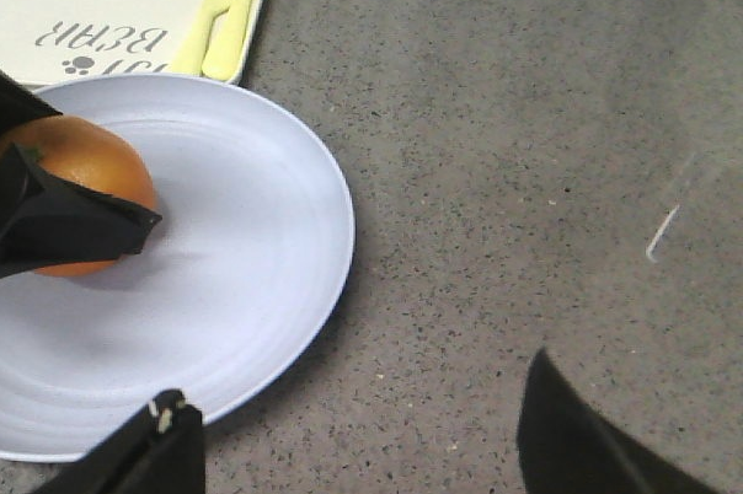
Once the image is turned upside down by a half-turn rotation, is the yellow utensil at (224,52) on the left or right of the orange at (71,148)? left
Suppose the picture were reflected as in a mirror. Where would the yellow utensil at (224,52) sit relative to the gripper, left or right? right
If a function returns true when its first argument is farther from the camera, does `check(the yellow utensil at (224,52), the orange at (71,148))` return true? yes
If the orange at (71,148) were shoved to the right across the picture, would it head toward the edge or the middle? the middle
